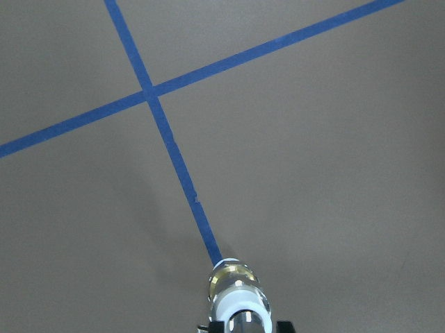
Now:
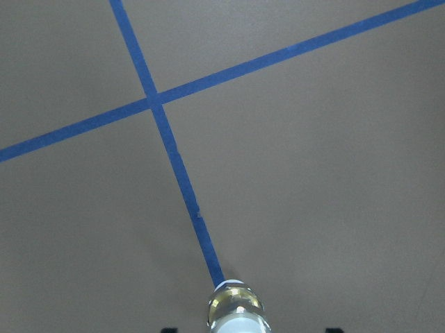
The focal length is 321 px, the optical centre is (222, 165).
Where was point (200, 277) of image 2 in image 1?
[200, 257]
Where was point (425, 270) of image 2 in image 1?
[404, 243]
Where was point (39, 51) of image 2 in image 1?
[36, 47]
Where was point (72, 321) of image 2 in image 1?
[82, 303]
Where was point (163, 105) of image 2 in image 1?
[159, 97]
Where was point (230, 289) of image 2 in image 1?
[228, 266]
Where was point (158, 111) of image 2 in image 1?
[154, 103]
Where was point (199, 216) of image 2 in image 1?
[196, 201]
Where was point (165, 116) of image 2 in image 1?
[161, 108]
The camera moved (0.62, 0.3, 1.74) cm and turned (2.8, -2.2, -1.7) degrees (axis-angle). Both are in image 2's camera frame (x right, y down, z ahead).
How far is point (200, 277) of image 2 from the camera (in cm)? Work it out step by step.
In image 1: (200, 257)
Lens distortion: small
Without the rotation = (200, 257) rotated by (-2.8, 2.2, 1.7) degrees = (209, 273)
Shift in x = 209 - 200 = 9 px, too small to triangulate
Estimated depth: about 26.5 cm
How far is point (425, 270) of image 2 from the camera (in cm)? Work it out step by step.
In image 1: (404, 243)
Lens distortion: small
Without the rotation = (404, 243) rotated by (-2.8, 2.2, 1.7) degrees = (421, 268)
Shift in x = 421 - 425 = -4 px, too small to triangulate
Estimated depth: about 27.0 cm
